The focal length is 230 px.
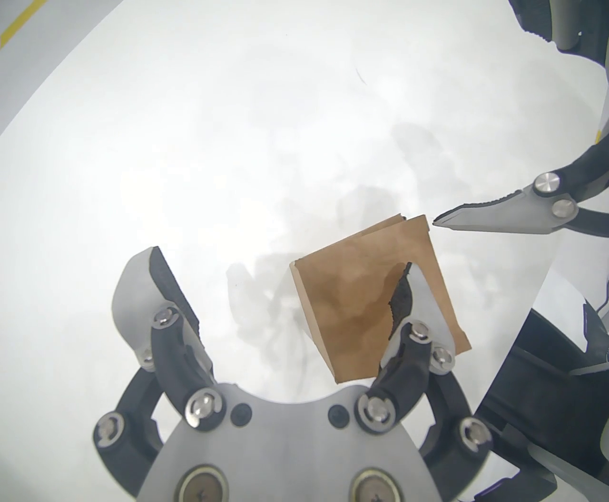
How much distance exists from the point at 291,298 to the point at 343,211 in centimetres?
10.2

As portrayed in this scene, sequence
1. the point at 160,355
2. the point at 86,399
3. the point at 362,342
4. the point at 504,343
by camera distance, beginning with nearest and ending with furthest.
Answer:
1. the point at 160,355
2. the point at 362,342
3. the point at 86,399
4. the point at 504,343

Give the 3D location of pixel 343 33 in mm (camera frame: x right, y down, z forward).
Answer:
(61, -257, 249)

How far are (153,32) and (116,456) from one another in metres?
0.370

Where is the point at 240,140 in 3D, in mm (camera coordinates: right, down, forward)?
(-52, -117, 231)

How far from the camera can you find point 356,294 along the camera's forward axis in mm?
133

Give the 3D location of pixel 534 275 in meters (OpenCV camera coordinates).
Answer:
(0.275, 0.024, 0.239)

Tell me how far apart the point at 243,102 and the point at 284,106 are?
43mm

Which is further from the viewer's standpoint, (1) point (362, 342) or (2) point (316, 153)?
(2) point (316, 153)

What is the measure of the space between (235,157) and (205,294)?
0.457 ft

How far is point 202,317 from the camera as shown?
0.214 metres

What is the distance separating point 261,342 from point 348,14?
386mm

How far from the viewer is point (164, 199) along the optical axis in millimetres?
221

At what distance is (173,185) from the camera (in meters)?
0.223

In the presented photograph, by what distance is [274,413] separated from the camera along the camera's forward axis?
0.188ft

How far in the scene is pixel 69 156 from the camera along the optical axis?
0.218 m

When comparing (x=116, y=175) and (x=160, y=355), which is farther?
(x=116, y=175)

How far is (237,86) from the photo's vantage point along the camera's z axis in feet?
0.771

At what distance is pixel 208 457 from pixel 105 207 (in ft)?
0.828

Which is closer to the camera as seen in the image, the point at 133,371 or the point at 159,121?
the point at 133,371

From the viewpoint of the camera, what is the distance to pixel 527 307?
23.5 cm

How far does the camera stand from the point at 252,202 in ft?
0.743

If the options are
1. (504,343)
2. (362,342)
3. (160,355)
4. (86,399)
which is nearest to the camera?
(160,355)
